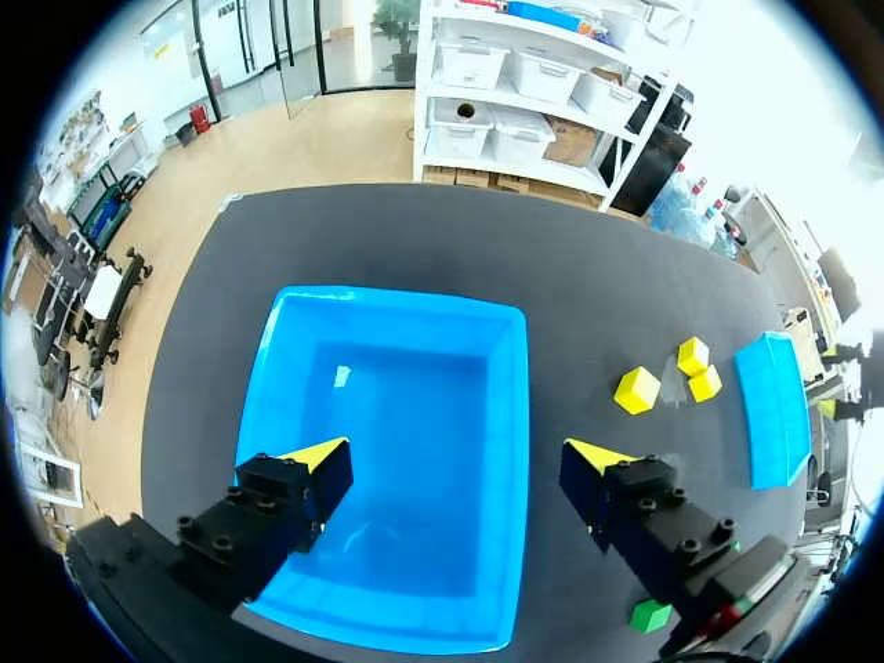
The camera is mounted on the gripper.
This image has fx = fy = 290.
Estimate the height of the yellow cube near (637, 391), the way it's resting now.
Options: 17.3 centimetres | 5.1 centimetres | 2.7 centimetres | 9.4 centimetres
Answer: 2.7 centimetres
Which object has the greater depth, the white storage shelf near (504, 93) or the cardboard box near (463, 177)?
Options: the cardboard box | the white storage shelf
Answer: the cardboard box
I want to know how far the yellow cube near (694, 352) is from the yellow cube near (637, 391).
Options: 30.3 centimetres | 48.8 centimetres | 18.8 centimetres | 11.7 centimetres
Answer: 11.7 centimetres
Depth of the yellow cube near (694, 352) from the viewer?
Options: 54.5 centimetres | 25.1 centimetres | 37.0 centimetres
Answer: 25.1 centimetres
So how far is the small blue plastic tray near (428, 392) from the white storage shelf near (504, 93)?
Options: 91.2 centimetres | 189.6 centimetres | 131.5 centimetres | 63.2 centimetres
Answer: 131.5 centimetres
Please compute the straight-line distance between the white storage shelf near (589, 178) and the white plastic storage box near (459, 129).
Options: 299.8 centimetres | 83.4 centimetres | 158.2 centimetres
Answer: 83.4 centimetres
